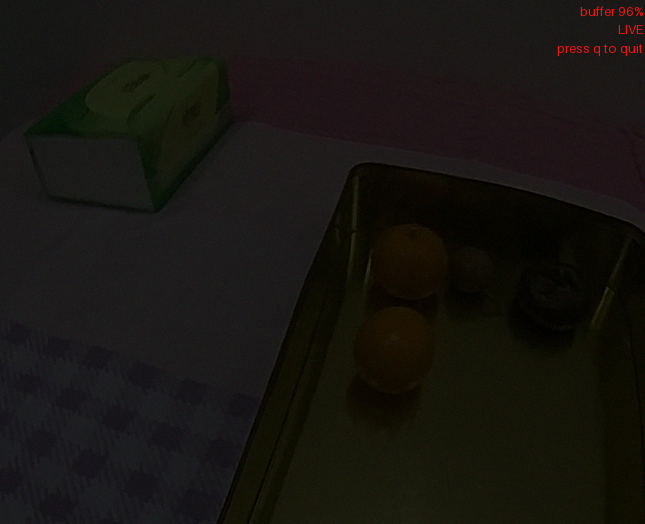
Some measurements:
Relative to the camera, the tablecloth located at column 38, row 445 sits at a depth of 23.4 cm.
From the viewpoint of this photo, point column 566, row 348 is 29.5 cm away.
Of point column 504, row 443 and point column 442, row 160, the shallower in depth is point column 504, row 443.
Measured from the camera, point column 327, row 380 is 27.2 cm away.
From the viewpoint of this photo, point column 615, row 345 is 29.7 cm away.
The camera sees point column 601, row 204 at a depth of 40.8 cm.
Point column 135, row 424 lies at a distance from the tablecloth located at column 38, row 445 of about 5.0 cm.
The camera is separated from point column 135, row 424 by 24.7 cm.
